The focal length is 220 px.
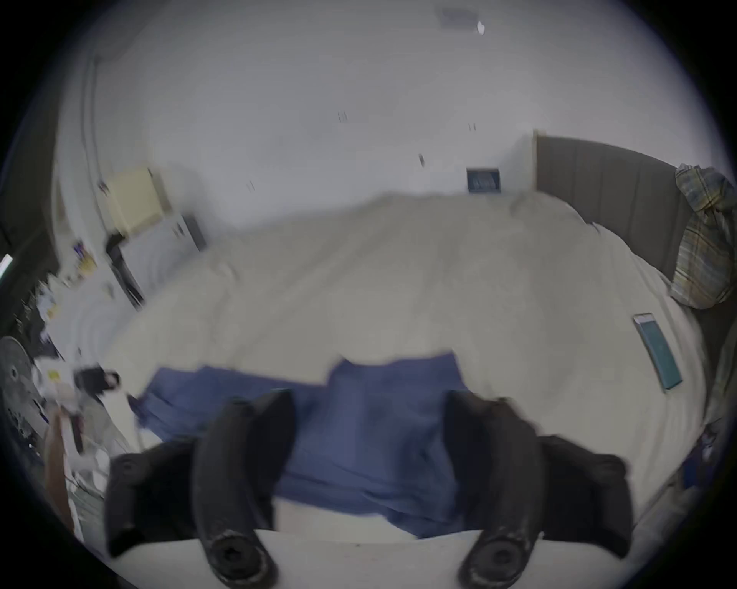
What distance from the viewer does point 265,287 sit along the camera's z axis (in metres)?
0.54

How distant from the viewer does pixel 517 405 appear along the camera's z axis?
0.20 metres

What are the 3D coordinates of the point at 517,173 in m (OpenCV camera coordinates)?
(0.769, -0.628, 0.839)

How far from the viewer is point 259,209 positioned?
3.878 ft

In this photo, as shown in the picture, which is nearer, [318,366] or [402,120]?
[318,366]

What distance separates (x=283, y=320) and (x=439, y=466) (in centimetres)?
36.9

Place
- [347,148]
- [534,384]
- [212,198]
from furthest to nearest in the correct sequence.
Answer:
[212,198] → [347,148] → [534,384]

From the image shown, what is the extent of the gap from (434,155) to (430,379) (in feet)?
3.40

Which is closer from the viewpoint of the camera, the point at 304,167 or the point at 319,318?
the point at 319,318

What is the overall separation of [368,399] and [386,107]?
1138mm

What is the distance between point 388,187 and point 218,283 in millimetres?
887

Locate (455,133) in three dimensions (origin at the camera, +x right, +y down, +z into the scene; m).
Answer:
(0.414, -0.769, 0.799)

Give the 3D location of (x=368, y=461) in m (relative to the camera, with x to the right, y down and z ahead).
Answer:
(0.000, 0.176, 0.186)

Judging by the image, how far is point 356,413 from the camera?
235mm

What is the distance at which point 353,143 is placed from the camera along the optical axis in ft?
2.97

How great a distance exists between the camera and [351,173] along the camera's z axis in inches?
39.40

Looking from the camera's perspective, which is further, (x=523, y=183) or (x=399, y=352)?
(x=523, y=183)

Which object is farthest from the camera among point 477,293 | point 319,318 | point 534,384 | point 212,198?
point 212,198

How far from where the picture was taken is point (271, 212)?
1.18 metres

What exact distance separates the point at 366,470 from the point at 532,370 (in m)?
0.24

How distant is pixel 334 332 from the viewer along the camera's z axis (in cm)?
36.7

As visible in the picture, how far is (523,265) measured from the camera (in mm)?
380

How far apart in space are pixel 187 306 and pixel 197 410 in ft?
1.53
